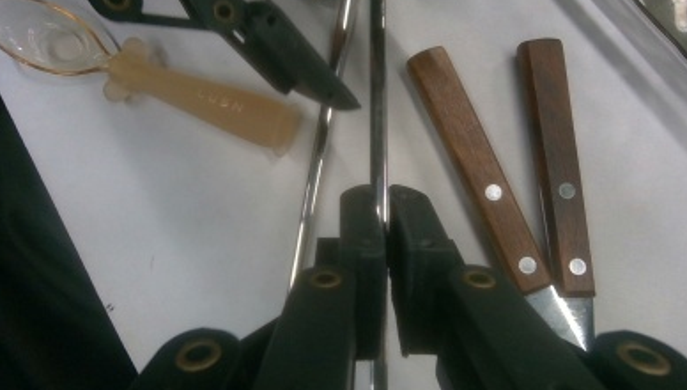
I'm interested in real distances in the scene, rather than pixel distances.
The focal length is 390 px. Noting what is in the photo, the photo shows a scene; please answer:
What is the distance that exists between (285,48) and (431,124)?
72 mm

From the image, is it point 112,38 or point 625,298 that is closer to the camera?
point 625,298

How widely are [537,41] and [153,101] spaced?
0.156 metres

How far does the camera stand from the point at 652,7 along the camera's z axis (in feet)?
0.496

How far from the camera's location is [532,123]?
0.480 feet

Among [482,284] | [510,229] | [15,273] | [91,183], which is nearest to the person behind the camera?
[482,284]

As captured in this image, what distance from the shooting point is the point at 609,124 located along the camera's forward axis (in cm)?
15.0

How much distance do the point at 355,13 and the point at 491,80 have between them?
0.210ft

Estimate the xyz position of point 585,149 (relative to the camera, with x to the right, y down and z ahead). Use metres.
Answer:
(0.095, -0.018, 0.149)

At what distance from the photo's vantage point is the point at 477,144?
0.140 meters

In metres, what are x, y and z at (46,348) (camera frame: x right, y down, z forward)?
(-0.149, 0.077, 0.193)

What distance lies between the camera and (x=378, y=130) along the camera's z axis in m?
0.132

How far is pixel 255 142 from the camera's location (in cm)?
14.5

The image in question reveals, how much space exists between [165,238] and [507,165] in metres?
0.136

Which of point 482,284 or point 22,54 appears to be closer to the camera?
point 482,284

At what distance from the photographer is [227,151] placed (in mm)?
155

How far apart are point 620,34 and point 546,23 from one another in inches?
1.19

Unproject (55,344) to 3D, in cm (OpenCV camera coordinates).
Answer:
(-14.5, 7.6, 19.4)

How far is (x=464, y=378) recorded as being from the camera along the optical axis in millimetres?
62

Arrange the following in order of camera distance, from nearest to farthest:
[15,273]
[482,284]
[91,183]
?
[482,284] → [91,183] → [15,273]

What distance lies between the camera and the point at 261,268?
0.146 meters

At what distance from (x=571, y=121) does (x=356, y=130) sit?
0.263 feet
